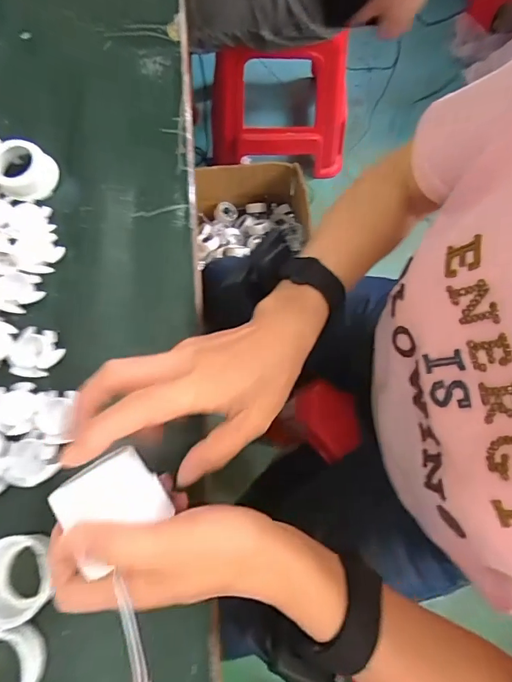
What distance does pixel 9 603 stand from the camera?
34.0 cm

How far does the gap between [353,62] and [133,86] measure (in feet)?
3.432

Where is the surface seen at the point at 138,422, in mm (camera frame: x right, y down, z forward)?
(-62, 42, 241)

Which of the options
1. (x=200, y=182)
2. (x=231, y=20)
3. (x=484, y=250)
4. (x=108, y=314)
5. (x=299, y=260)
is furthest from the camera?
(x=200, y=182)

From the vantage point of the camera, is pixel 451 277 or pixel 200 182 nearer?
pixel 451 277

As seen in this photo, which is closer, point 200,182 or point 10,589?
point 10,589

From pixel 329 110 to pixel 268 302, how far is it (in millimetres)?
1013

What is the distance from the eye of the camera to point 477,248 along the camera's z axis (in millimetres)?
228

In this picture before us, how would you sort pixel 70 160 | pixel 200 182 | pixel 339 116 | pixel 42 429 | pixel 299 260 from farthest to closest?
pixel 339 116, pixel 200 182, pixel 70 160, pixel 42 429, pixel 299 260

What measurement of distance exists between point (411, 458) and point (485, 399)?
0.314 ft

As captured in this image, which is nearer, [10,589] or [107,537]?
[107,537]

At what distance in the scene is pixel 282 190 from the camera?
1069 mm

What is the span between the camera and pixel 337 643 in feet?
0.836

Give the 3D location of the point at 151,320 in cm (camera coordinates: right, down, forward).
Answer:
(-10.1, -2.3, 42.9)

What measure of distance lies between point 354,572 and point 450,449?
9.5 cm

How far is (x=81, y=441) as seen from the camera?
23.4 cm

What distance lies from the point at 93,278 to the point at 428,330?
0.304 meters

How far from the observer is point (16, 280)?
0.403 meters

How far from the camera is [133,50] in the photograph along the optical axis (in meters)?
0.462

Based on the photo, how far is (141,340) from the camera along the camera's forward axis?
42.7cm

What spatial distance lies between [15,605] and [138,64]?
1.669 ft

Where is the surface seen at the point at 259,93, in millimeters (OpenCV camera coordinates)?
(13, -809, 1323)

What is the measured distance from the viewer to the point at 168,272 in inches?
16.83
